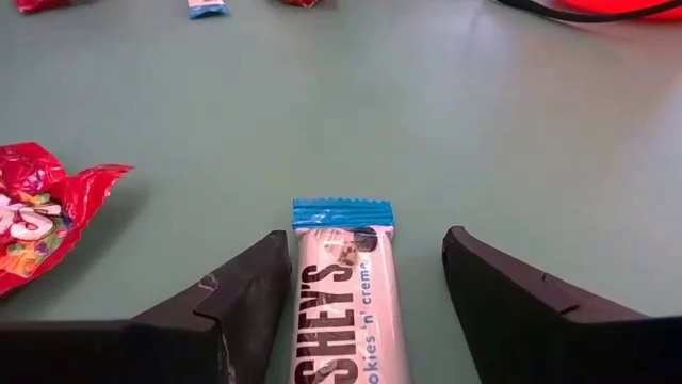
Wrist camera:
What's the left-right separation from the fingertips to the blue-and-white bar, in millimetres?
left 9
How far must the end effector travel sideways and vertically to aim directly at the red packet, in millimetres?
left 102, then up 12
